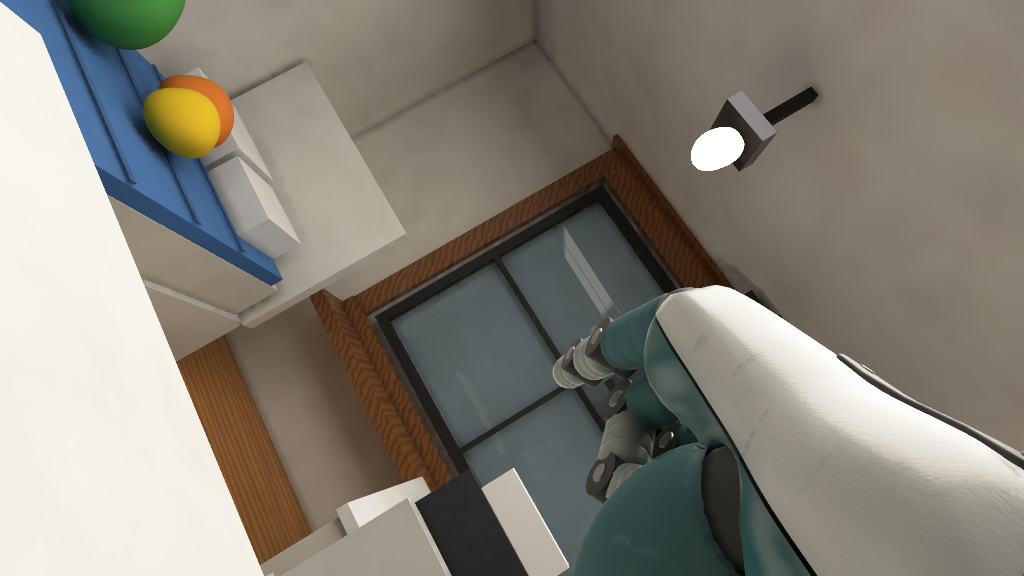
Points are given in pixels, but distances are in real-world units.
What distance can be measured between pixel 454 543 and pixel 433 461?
5.120 feet

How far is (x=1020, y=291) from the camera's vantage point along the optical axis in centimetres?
150.6

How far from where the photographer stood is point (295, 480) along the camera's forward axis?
298.2 cm

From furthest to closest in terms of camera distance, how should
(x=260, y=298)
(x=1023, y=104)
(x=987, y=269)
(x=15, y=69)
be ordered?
(x=260, y=298), (x=987, y=269), (x=1023, y=104), (x=15, y=69)

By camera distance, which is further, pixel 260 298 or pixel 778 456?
pixel 260 298

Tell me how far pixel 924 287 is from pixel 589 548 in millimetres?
2194

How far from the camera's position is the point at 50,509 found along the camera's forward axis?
43.3cm

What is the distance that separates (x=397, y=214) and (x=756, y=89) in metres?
2.169

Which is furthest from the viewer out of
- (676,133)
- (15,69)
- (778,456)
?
(676,133)

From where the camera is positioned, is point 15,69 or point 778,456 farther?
point 15,69

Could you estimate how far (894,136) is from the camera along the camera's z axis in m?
1.604

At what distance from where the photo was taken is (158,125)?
1709 millimetres

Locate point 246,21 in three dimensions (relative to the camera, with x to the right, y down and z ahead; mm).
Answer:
(-1233, -1238, 2468)

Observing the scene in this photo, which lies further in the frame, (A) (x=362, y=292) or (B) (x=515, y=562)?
(A) (x=362, y=292)

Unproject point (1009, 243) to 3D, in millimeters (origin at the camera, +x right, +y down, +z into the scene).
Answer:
(1368, -122, 1461)

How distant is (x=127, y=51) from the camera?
2.093 m

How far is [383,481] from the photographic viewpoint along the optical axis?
295.8cm

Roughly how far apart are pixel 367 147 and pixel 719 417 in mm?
3699

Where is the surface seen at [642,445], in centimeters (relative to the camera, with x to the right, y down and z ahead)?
(4.1, 4.9, 16.6)

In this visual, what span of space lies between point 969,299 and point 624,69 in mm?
1865

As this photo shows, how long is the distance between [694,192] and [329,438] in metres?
2.449

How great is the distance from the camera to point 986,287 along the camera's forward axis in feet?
5.232

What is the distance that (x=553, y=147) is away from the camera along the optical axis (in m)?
3.464
